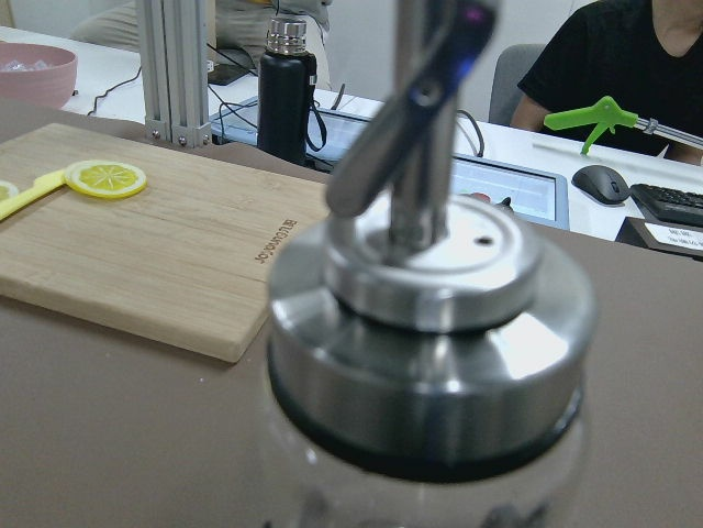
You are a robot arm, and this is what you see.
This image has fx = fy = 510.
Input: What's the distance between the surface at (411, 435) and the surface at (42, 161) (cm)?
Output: 46 centimetres
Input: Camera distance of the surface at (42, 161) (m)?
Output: 0.47 metres
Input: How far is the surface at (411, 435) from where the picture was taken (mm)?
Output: 161 millimetres
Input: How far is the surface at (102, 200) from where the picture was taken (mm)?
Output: 420 millimetres
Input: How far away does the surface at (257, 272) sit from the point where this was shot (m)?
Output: 0.36 metres
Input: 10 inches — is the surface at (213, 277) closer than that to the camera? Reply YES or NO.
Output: NO
